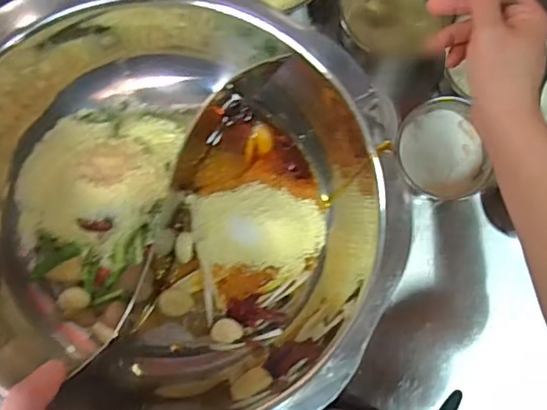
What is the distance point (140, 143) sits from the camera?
0.513 m

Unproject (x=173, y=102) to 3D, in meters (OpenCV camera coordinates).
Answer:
(-0.091, -0.095, 0.536)

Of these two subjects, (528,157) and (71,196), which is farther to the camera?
(71,196)

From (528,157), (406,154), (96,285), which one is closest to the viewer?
(528,157)

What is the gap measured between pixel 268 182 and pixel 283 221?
4.1 cm

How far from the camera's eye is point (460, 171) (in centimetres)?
67.0

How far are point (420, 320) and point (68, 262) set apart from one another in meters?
0.426

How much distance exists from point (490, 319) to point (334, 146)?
63.2 centimetres

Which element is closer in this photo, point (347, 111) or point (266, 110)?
point (347, 111)

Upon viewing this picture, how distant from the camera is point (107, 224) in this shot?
1.621 feet

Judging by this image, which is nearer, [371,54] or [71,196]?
[71,196]

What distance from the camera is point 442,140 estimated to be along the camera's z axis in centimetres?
67.1

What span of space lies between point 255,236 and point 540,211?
0.242m

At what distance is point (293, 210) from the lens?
0.510 m

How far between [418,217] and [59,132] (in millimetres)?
423

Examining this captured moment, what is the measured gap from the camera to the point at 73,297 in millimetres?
483

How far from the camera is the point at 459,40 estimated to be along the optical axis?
19.90 inches

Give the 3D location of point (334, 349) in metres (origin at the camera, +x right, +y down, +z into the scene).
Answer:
(0.046, 0.108, 0.413)

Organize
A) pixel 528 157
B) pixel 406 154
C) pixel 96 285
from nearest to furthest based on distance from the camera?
1. pixel 528 157
2. pixel 96 285
3. pixel 406 154

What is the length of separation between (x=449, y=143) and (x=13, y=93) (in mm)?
466

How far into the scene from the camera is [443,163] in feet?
2.213

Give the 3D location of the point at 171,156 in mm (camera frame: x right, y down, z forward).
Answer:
(-89, -43, 516)

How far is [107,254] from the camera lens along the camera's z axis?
501 mm
